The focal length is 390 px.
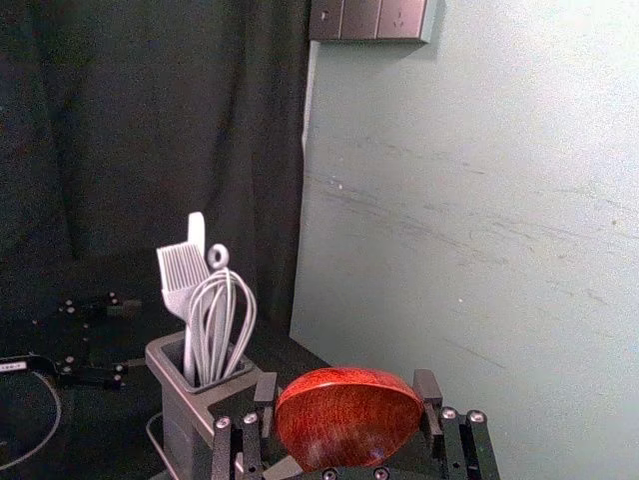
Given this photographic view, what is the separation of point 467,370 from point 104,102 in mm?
843

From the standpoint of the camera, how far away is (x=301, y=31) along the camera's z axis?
0.816 m

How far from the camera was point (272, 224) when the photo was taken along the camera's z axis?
3.159 ft

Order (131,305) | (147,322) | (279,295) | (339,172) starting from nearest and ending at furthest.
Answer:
(131,305)
(147,322)
(339,172)
(279,295)

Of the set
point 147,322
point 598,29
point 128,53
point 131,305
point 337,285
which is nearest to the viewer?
point 131,305

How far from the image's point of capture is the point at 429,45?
2.257 ft

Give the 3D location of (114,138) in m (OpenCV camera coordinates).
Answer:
(-0.386, -0.193, 0.738)

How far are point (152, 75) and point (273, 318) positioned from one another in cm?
63.5

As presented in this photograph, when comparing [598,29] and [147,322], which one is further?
[147,322]

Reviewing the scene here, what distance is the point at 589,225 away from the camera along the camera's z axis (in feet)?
1.898

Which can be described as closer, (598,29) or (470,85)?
(598,29)

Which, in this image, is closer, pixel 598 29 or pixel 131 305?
pixel 131 305

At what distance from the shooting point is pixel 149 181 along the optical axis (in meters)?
0.807

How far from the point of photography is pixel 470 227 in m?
0.701

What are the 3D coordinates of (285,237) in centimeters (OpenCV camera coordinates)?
(-8.3, -0.8, 96.9)

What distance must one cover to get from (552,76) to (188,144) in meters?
0.665

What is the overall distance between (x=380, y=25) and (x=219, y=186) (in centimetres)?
47.1

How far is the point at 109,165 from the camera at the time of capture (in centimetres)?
75.1

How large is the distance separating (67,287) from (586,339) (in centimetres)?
87.7

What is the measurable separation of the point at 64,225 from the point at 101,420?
1.480 feet

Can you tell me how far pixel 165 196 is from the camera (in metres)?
0.838

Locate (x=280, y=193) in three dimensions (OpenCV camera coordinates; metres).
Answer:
(-0.092, -0.112, 0.937)

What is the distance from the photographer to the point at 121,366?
0.370 meters
